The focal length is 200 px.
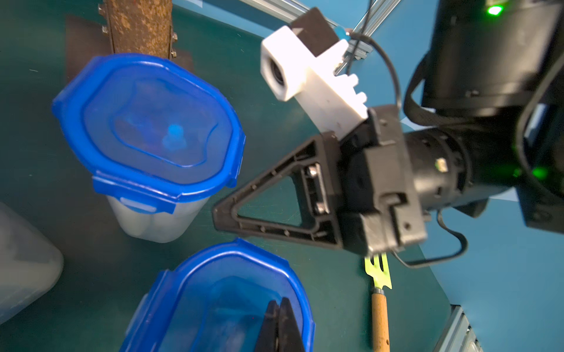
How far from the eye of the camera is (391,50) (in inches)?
19.56

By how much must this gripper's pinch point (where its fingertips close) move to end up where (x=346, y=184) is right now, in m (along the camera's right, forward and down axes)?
(0.040, 0.020, -0.054)

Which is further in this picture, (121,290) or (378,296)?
(378,296)

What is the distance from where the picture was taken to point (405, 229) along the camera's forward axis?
0.307 feet

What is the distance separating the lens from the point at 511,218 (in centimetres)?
37.7

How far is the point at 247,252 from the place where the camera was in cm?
11.0

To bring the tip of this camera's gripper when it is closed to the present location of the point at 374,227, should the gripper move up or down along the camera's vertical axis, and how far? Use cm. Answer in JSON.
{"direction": "up", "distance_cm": 3.4}

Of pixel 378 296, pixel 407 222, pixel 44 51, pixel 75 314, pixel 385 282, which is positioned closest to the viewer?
pixel 407 222

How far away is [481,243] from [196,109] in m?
0.58

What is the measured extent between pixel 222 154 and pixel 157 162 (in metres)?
0.03

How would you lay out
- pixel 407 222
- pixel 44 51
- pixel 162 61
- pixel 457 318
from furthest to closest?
pixel 457 318
pixel 44 51
pixel 162 61
pixel 407 222

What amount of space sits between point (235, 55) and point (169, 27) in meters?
0.17

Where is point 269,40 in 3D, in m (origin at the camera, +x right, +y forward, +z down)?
(-0.005, 0.120, -0.086)

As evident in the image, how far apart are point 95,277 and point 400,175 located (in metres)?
0.24

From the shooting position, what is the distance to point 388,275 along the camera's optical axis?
37.2cm

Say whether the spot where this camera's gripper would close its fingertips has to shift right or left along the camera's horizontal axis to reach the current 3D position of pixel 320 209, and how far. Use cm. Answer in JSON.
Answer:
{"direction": "right", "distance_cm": 2.5}

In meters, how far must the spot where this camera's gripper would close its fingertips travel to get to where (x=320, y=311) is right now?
0.22

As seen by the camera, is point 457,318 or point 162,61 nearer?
point 162,61

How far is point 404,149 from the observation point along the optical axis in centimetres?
9.7

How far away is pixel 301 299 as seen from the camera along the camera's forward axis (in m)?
0.11

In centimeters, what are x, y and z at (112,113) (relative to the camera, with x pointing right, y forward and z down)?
(-7.9, 9.4, -3.5)

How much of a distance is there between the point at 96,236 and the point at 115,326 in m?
0.08

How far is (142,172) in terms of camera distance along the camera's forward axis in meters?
0.09

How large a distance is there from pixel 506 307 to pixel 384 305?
0.31m

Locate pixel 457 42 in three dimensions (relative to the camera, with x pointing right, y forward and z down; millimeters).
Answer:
(96, 106, -75)

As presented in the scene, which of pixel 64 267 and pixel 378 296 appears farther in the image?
pixel 378 296

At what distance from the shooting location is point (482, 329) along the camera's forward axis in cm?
44.2
